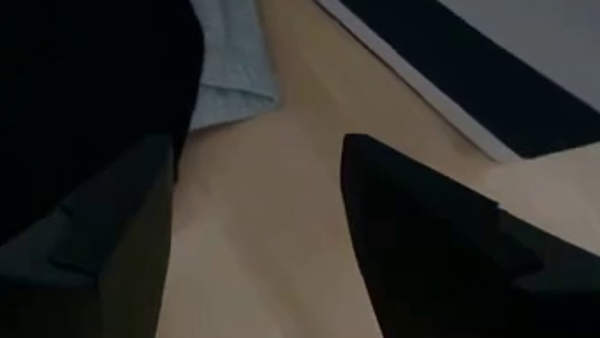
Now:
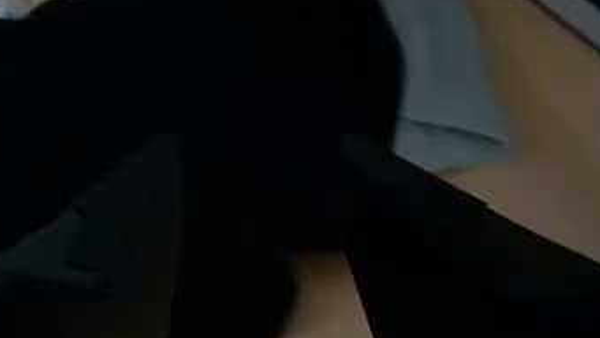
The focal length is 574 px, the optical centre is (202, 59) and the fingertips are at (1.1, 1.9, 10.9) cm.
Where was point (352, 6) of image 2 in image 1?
[166, 2]
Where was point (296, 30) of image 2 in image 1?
[125, 23]
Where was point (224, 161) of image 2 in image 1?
[75, 127]
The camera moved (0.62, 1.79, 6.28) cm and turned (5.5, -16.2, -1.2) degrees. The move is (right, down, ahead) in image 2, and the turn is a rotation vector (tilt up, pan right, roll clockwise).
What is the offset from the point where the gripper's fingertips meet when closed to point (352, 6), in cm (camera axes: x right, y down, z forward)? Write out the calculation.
In image 1: (166, 2)
Lens distortion: small
Without the rotation = (166, 2) rotated by (-5.5, 16.2, 1.2) degrees = (331, 58)
Shift in y = 58 - 6 = 52 px
Pixels from centre = 58 - 59 = -1 px
Depth = (focal length * move down - pixels from centre * move ahead) / shift = (574 * 1.79 - (-1) * 6.28) / 52 = (1027.46 - (-6.28)) / 52 = 1033.74 / 52 = 19.9 cm
Right of the camera = (x - centre x) * depth / focal length = (352 - 202) * 19.9 / 574 = 5.2 cm
Down from the camera = (y - centre y) * depth / focal length = (6 - 59) * 19.9 / 574 = -1.8 cm
Offset = (right, down, depth) - fingertips = (5.2, -1.8, 19.9) - (1.1, 1.9, 10.9) = (4.1, -3.7, 9.0) cm
Between the fingers? no
